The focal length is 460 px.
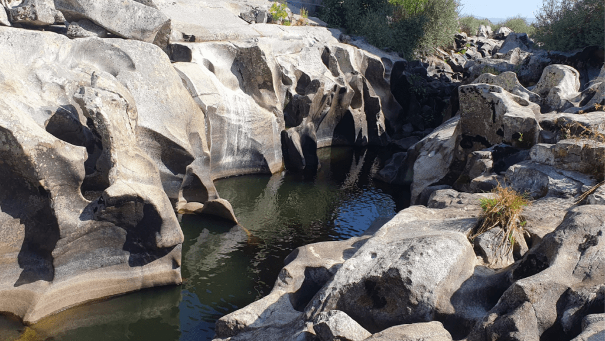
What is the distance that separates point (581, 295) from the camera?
204 inches

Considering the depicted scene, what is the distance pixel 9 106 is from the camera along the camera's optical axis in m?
8.82

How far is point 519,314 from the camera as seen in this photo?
511cm

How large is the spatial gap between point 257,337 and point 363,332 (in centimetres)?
180

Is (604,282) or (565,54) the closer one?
(604,282)

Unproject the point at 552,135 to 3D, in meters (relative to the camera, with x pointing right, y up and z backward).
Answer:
(6.53, 0.90, -12.12)

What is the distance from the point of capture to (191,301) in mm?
9609

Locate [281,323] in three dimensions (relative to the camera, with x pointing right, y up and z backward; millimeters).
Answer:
(-310, -2259, -6855)

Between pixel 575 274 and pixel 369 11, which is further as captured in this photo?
pixel 369 11

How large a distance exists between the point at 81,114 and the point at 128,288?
13.8 ft

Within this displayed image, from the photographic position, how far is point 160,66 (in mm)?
14008

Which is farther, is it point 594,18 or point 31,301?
point 594,18

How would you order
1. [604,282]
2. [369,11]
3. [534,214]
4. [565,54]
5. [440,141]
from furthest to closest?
[369,11] → [565,54] → [440,141] → [534,214] → [604,282]

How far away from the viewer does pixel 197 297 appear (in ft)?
32.0

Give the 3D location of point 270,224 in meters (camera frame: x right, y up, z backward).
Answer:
(-0.95, -1.63, -13.94)

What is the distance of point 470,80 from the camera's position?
2316 centimetres

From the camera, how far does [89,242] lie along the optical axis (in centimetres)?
945

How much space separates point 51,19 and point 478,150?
44.4 feet

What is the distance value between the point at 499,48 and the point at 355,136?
20123 mm

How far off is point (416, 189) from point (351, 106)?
1051 cm

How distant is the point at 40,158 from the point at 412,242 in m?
6.93

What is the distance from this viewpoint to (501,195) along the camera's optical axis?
8.09 m

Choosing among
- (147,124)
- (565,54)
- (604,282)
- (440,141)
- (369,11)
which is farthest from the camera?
(369,11)
